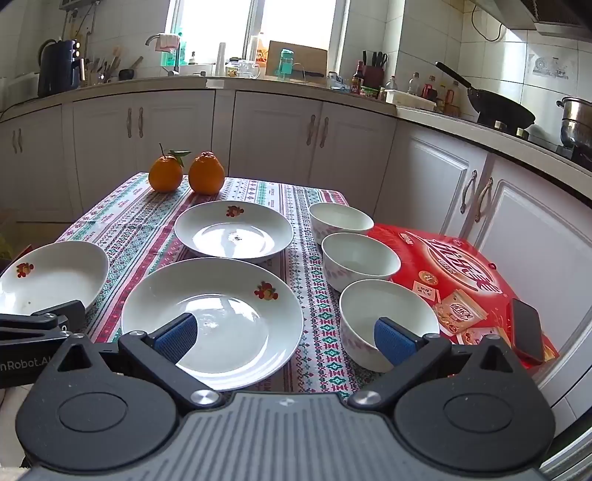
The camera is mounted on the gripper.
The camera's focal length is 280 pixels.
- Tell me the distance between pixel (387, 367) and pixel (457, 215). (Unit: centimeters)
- 73.2 cm
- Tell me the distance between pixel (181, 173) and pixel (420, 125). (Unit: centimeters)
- 94.2 cm
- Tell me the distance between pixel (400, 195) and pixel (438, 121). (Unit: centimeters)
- 41.8 cm
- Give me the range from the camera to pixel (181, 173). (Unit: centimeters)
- 56.1 cm
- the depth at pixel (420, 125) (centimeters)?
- 95.2 cm
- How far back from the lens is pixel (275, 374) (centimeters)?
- 24.2 cm
